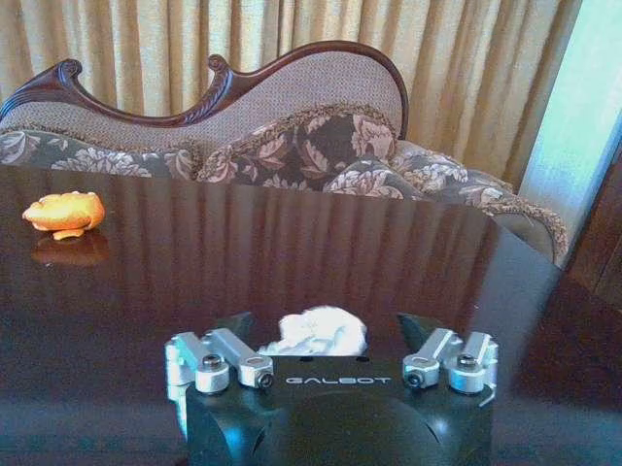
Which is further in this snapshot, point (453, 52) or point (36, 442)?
point (453, 52)

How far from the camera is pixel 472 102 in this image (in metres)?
2.116

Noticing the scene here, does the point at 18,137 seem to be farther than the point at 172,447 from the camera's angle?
Yes

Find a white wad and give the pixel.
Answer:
(317, 330)

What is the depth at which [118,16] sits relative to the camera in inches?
72.30

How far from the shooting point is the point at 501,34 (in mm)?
2039

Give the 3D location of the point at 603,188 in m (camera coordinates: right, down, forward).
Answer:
(1.142, -0.180, 1.447)

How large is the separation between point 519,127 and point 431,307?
7.774ft

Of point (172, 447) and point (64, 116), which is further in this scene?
point (64, 116)

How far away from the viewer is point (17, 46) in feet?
6.141

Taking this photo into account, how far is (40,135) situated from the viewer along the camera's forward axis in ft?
4.309

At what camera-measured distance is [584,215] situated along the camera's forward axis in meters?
1.520

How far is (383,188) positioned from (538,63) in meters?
1.759

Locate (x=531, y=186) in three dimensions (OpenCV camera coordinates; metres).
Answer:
(1.115, -0.242, 1.871)

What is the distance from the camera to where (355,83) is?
1.518 meters

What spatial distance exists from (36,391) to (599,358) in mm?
334

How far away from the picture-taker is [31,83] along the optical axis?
1466 millimetres

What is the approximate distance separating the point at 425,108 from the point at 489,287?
204.9 centimetres
